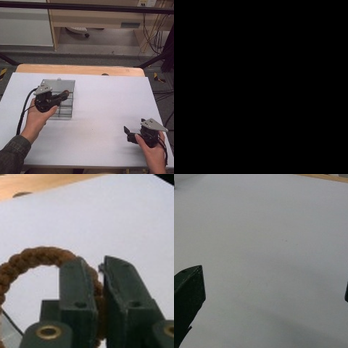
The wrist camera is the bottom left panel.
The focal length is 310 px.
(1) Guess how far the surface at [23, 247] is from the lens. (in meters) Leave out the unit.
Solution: 0.339
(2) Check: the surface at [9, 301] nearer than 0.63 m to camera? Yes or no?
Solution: yes
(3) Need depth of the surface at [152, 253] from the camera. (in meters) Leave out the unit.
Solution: 0.388
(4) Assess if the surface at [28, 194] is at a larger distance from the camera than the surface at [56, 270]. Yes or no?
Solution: yes
